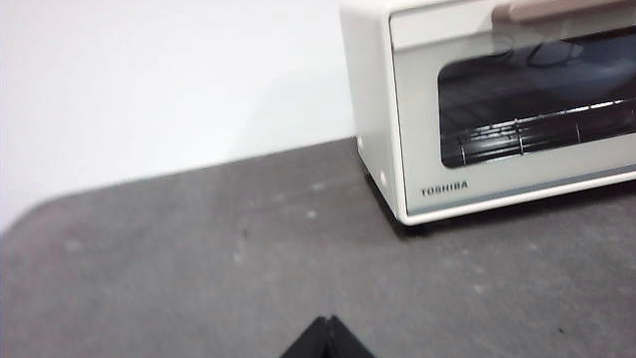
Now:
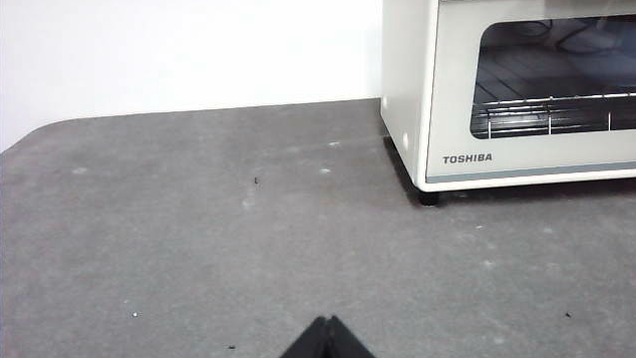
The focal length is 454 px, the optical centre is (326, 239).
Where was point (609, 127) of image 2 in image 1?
[579, 138]
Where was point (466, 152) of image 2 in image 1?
[442, 183]
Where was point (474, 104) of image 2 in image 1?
[443, 137]
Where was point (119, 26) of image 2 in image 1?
[100, 102]
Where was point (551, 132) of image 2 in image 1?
[523, 151]
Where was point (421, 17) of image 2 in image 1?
[379, 64]
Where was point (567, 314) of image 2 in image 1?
[560, 330]
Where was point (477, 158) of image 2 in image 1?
[453, 187]
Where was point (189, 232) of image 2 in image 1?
[183, 293]
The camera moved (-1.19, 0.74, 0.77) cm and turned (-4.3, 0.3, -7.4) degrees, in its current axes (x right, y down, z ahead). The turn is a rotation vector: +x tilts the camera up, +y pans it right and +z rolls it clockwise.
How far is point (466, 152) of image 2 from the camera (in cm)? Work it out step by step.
Same point in image 1: (442, 183)
Lens distortion: small
With the camera's turn undone = (442, 183) rotated by (4.3, -0.3, 7.4) degrees = (449, 164)
Parallax in x = 449 - 466 = -17 px
Pixels from centre = 449 - 326 = 123 px
Depth = (focal length * move right - pixels from centre * move ahead) / parallax = (454 * (-1.19) - 123 * 0.77) / (-17) = (-540.26 - 94.71) / (-17) = -634.97 / (-17) = 37.4 cm
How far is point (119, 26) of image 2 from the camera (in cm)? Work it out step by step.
Same point in image 1: (100, 102)
Lens distortion: small
With the camera's turn undone = (100, 102) rotated by (4.3, -0.3, 7.4) degrees = (113, 34)
Parallax in y = 34 - 26 = 8 px, too small to triangulate
Depth by eye ≈ 62.7 cm
